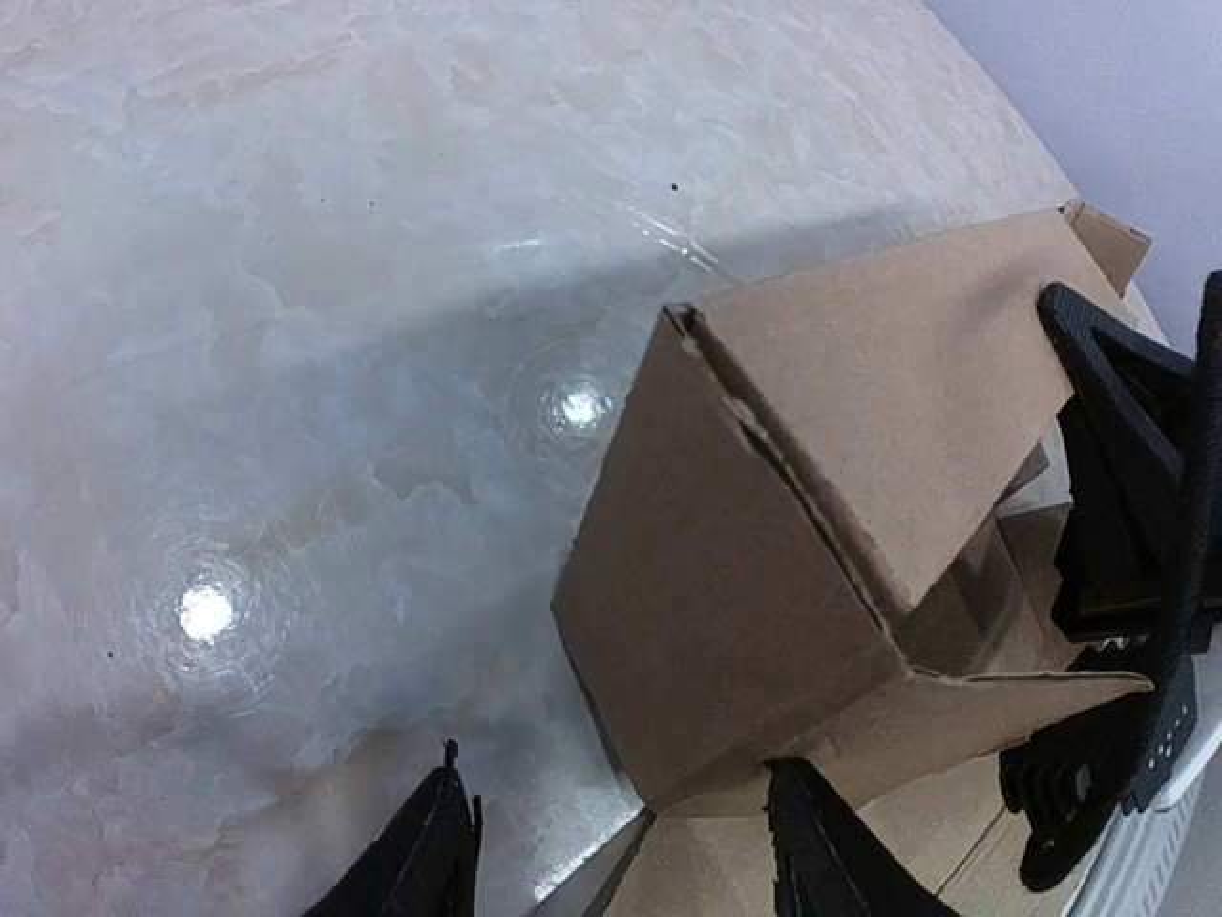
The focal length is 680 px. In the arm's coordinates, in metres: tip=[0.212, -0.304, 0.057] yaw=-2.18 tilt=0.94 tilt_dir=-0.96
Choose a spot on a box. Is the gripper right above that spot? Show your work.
Box: at (829, 425)
Spot straight below the gripper: (523, 775)
Gap right in the image ~ 0.017 m
Gap up in the image ~ 0.049 m
Image right, in the arm's axes = (cos(yaw), sin(yaw)) = (cos(-2.18), sin(-2.18)) = (-0.572, -0.820)
Image up, in the arm's axes = (-sin(yaw), cos(yaw)) = (0.820, -0.572)
Move = gap right * image right + gap up * image up = 0.017 * (-0.572, -0.820) + 0.049 * (0.820, -0.572) = (0.030, -0.042) m
Goal = tip + move = (0.212, -0.304) + (0.030, -0.042) = (0.242, -0.346) m
Distance to move = sqrt(0.030**2 + (-0.042)**2) = 0.052 m
Lined up (within 0.02 m)? 0.052 >= 0.02, so no
